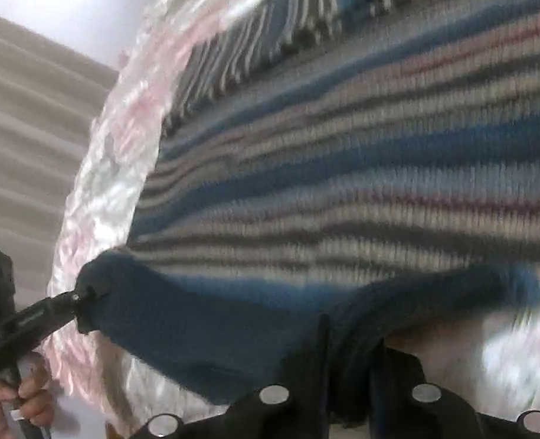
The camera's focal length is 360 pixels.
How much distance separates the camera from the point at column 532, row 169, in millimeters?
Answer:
140 mm.
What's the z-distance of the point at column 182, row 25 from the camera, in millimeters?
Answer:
I'd say 760 mm.
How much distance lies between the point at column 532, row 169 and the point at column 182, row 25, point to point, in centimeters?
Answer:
About 83.3 cm apart.
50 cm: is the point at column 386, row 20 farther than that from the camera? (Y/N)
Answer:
N
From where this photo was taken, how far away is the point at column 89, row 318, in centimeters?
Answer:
That's 33.5 cm.
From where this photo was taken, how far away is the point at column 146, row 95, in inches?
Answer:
Somewhere near 28.6 in.
